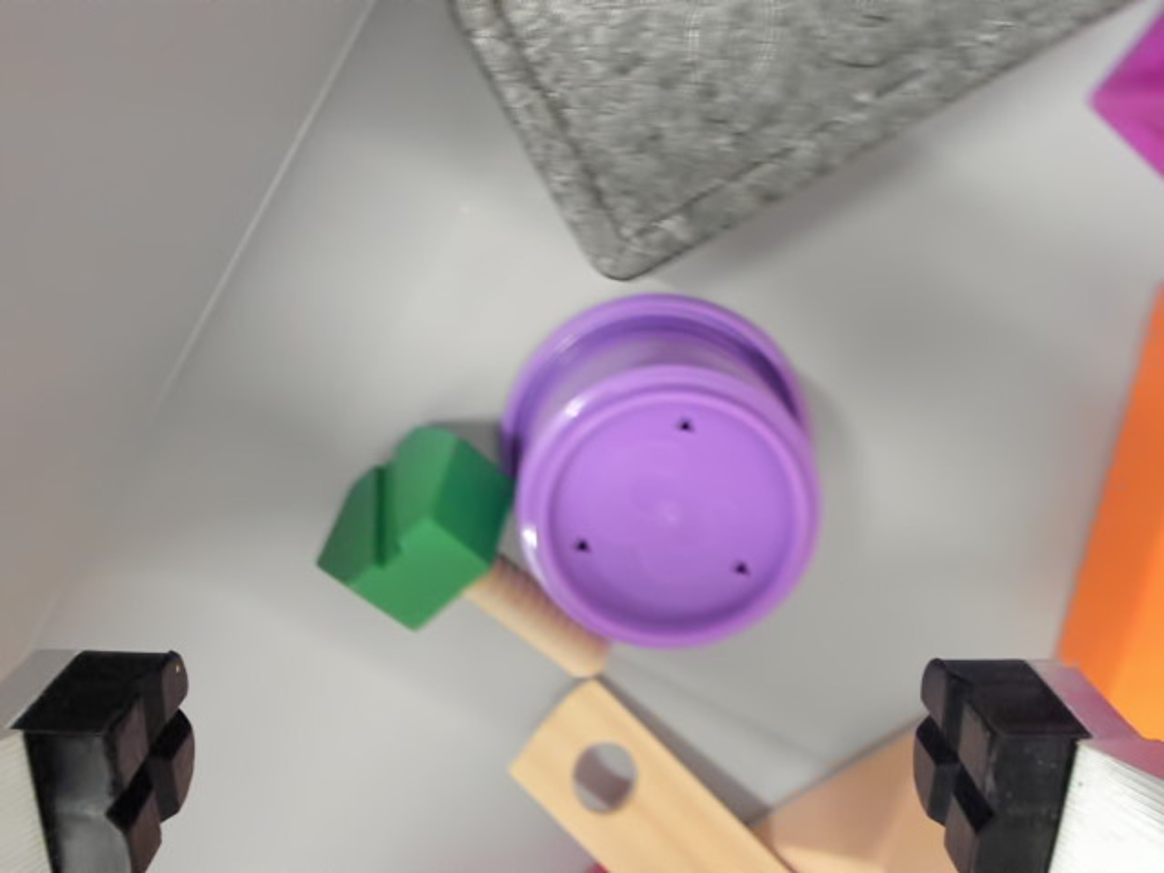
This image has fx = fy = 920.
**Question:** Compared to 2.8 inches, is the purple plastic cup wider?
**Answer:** nope

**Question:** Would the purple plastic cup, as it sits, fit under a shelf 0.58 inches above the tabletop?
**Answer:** nope

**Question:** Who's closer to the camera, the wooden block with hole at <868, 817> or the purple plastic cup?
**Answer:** the purple plastic cup

